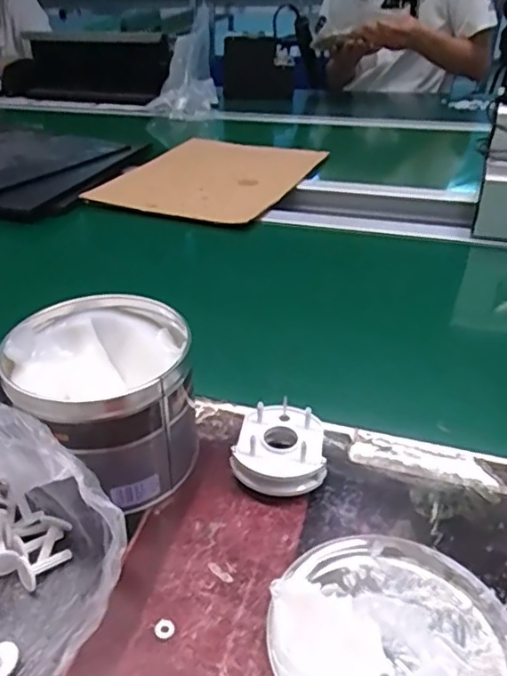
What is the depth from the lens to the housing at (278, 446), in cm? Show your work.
Edges: (284, 397), (284, 497)
True span across the view ≈ 7.1 cm
Span in pixels = 497 − 397 = 100 px
Focal length ≈ 600 px
Distance from the camera = focal length × true span / span in pixels = 600 × 7.1 / 100 = 42.6 cm
